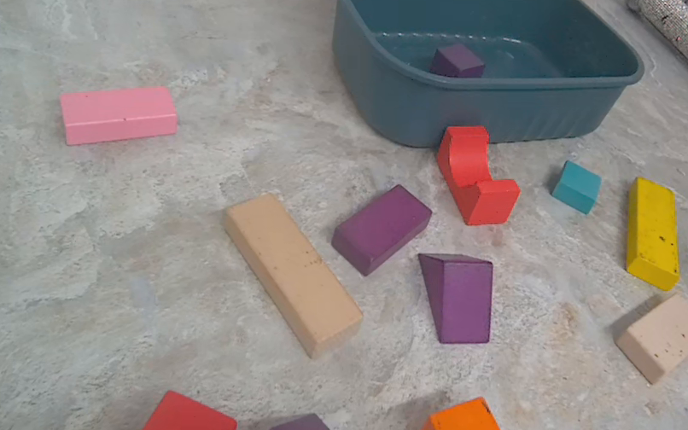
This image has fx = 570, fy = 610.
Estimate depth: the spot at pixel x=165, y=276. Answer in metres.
0.299 m, roughly.

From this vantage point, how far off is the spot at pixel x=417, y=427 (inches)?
10.7 in, roughly.

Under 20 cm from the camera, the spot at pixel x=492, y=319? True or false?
False

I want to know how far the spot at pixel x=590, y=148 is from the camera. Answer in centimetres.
The camera is 45.0 cm from the spot at pixel x=590, y=148.

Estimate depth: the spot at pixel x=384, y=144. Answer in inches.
About 15.6 in from the camera.

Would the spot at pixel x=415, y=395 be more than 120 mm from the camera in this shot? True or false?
True

